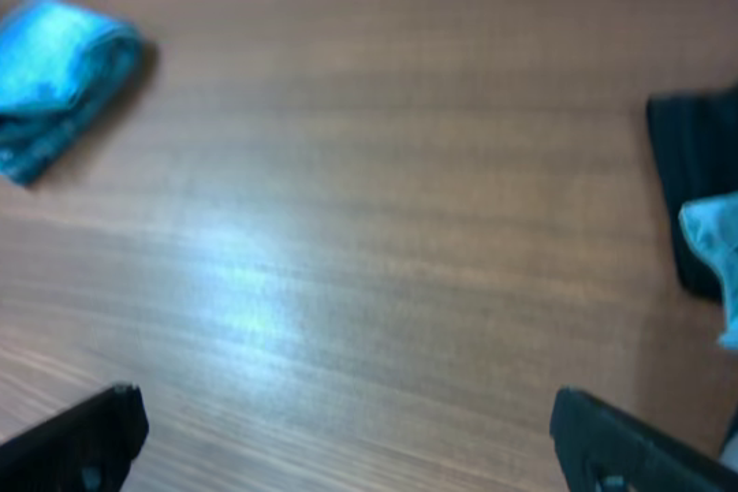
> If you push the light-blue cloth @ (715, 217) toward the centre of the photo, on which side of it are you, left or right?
right
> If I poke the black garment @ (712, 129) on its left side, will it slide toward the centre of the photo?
no
